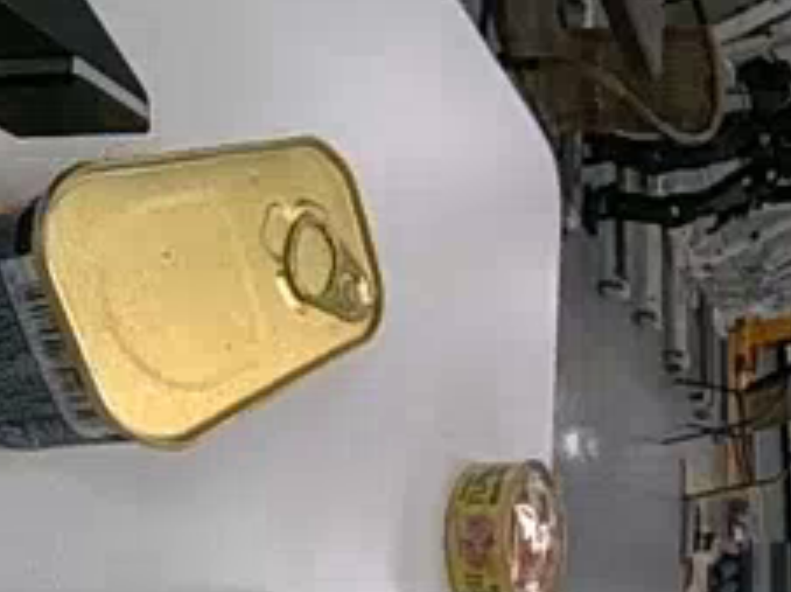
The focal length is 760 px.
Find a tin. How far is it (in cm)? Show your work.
Pixel: (138, 299)
Edges: (93, 167), (216, 426)
Size in pixels = sqrt((216 - 93)^2 + (426 - 167)^2) = 287 px
Real size: about 5.5 cm
Distance = focal length * real size / size in pixels = 760 * 5.5 / 287 = 14.6 cm
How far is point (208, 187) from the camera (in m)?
0.164
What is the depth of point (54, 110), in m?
0.134
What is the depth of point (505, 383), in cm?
41.7
